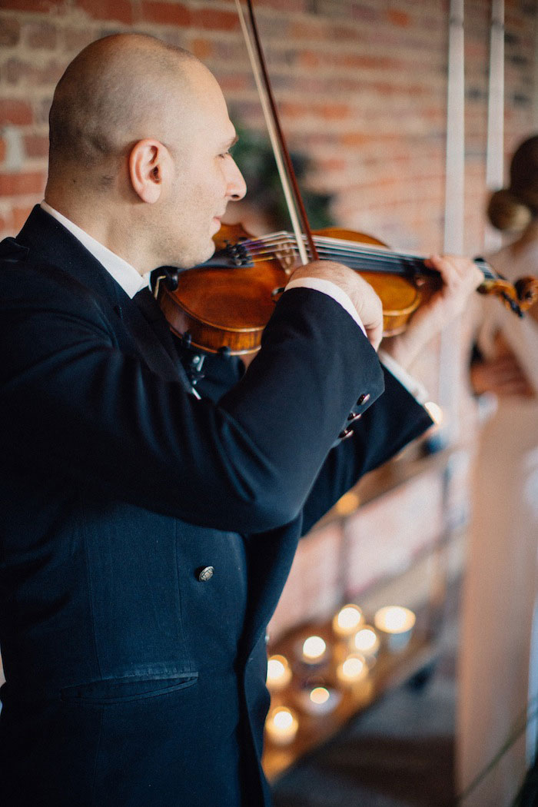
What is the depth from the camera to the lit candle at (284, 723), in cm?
234.0
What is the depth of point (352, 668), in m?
2.609
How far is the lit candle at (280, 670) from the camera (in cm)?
245.1
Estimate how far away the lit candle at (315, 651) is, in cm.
255.3
